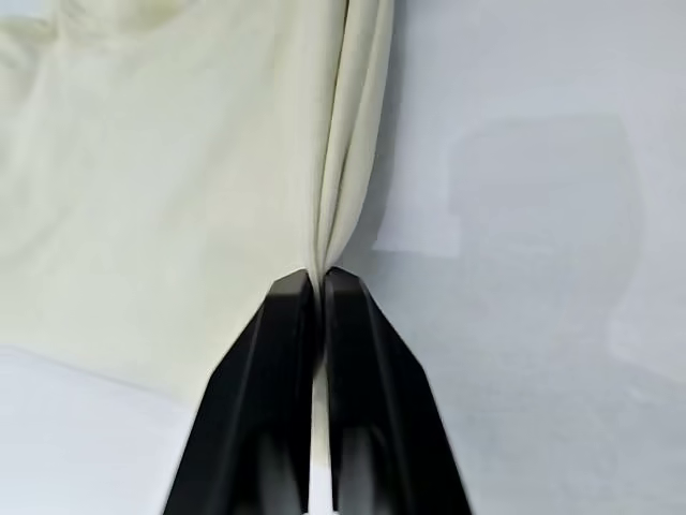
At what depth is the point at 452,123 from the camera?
119 millimetres

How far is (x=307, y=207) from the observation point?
98 millimetres

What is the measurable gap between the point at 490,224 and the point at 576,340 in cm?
4.5

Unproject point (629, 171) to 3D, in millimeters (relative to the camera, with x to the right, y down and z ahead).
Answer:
(92, -32, 103)

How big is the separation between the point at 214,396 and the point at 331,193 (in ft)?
0.195

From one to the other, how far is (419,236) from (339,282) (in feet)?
0.172

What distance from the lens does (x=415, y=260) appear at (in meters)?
0.118

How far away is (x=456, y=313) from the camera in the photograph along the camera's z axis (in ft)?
0.369

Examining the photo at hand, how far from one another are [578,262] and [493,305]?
2.9 centimetres

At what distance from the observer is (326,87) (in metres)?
0.104

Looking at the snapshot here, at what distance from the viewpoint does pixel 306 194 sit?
10.2 cm

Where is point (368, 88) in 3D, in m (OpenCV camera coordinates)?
(0.009, -0.058, 0.103)

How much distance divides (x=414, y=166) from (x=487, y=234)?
0.119ft

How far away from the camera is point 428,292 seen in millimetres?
116

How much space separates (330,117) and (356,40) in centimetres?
2.5

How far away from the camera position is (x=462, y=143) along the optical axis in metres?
0.118

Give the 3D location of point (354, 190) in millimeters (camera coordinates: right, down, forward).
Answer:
(4, -24, 97)

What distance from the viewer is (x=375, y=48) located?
0.349ft
